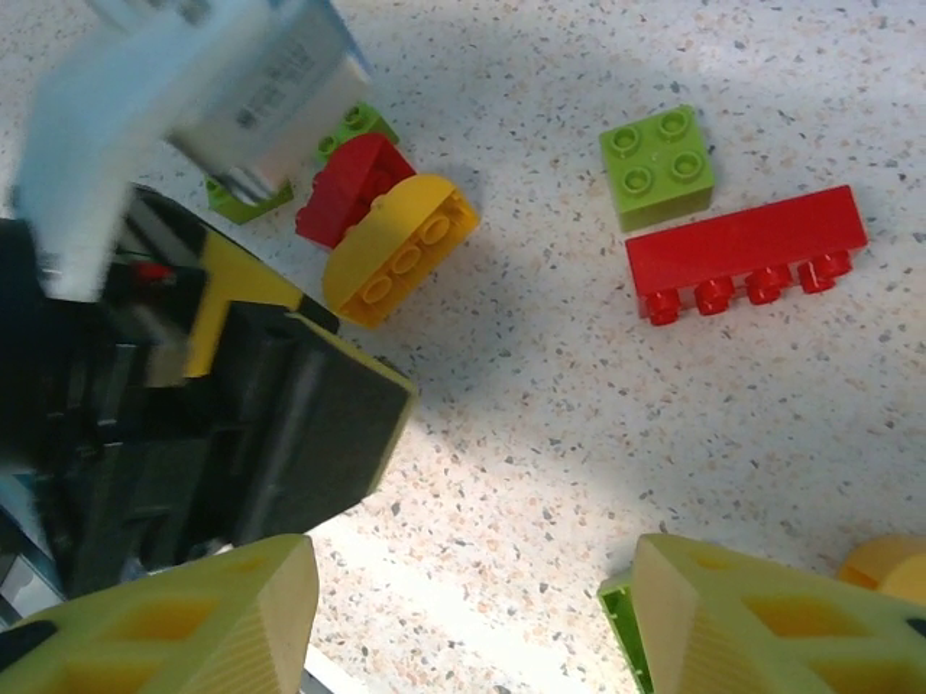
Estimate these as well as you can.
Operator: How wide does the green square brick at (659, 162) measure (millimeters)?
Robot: 33 mm
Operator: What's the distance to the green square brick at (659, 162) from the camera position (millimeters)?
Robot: 190 mm
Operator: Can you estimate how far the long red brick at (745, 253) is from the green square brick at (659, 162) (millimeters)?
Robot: 46 mm
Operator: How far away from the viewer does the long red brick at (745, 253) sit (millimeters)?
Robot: 165 mm
